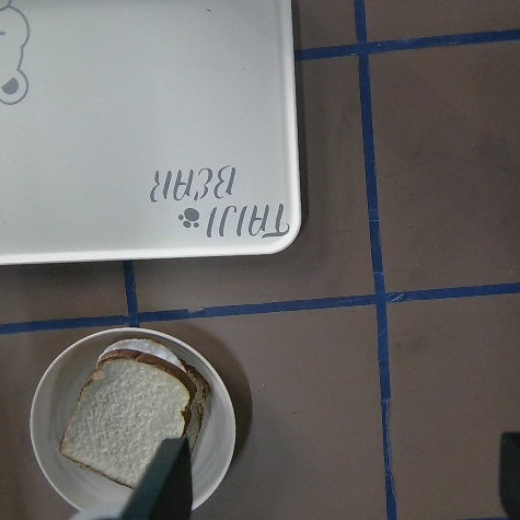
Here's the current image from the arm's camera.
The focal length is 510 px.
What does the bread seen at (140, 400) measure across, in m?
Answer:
0.118m.
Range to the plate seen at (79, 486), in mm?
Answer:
505mm.
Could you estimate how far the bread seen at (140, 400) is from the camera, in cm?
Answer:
46.7cm.
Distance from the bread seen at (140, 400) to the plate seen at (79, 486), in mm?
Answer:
129mm.
